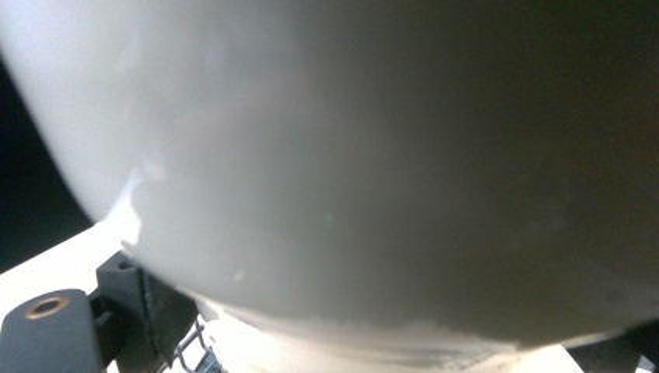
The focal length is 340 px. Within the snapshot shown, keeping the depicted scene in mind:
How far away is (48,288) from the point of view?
0.370 meters

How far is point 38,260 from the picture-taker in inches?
16.08

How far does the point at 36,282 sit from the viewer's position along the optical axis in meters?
0.377

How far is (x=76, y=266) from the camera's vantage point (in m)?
0.399

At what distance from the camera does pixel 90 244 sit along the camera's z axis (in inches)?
17.15

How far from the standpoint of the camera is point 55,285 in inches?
14.69
